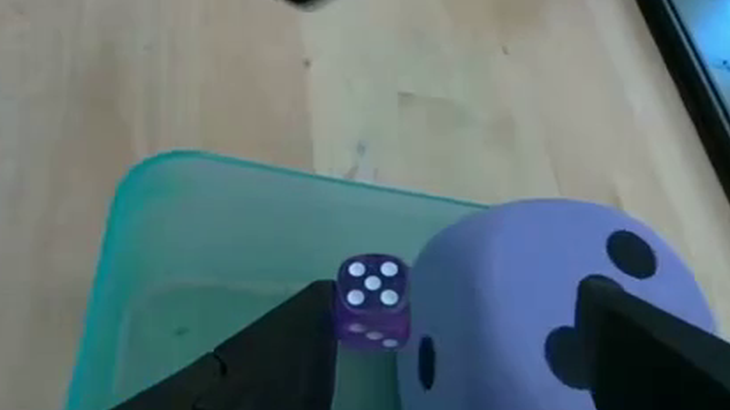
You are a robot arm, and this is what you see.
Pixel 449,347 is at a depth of 14.6 centimetres.
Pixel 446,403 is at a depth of 14.7 centimetres.
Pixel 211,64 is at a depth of 23.8 centimetres.
